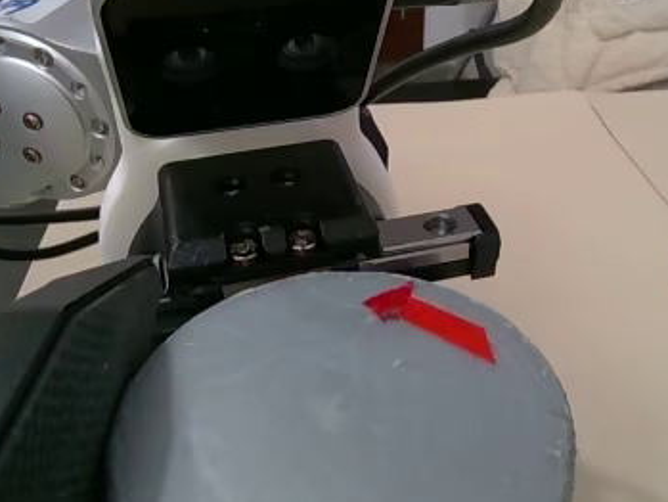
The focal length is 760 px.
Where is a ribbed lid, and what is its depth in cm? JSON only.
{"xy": [341, 487], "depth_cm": 7.0}
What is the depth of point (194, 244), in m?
0.128
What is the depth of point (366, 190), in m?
0.163
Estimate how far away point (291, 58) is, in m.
0.128
